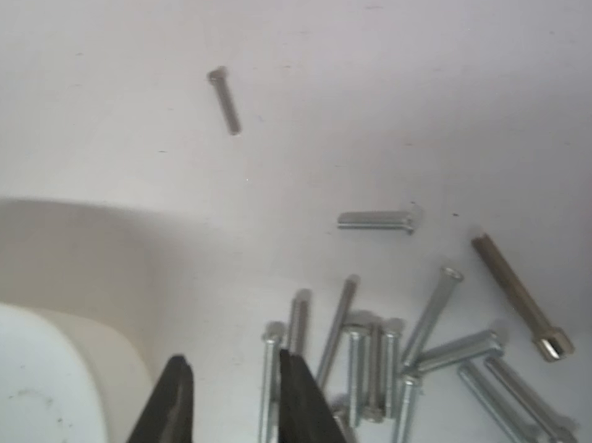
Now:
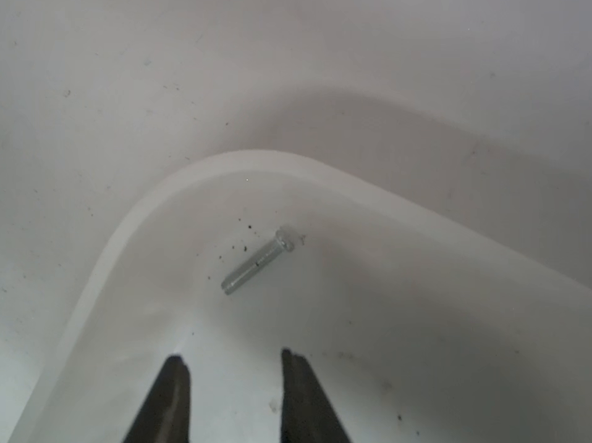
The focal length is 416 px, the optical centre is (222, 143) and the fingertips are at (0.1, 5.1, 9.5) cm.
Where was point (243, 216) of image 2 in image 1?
out of view
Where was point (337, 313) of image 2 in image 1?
[15, 363]
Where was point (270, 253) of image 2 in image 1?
out of view
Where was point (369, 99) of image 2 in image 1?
[16, 202]
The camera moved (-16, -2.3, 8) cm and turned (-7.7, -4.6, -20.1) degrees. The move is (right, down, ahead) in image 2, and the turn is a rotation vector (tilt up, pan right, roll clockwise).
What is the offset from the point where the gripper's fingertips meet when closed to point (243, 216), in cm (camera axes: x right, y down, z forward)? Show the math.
Match in image 1: out of view, so can't triangulate
Depth: about 17.4 cm
Right of the camera: about 0.9 cm
Down from the camera: about 2.9 cm
From the fingertips = (right, down, depth) - fingertips = (0.9, 2.9, 17.4) - (0.1, 5.1, 9.5) = (0.8, -2.2, 7.9) cm
Would closing now pinch that exact spot? no
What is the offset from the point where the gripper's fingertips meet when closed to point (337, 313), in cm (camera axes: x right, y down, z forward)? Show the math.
Match in image 1: (15, 363)
Lens distortion: small
Without the rotation = (15, 363) rotated by (7.7, 4.6, 20.1) degrees = (15, 220)
Parallax in x = 15 - 337 = -322 px
Pixels from centre = 15 - 222 = -207 px
Depth = (focal length * move right - pixels from centre * move ahead) / parallax = (416 * (-16) - (-207) * 8) / (-322) = (-6656 - (-1656)) / (-322) = -5000 / (-322) = 15.5 cm
Right of the camera: about 4.3 cm
Down from the camera: about 5.9 cm
From the fingertips = (right, down, depth) - fingertips = (4.3, 5.9, 15.5) - (0.1, 5.1, 9.5) = (4.2, 0.8, 6.0) cm
Would closing now pinch that exact spot? no
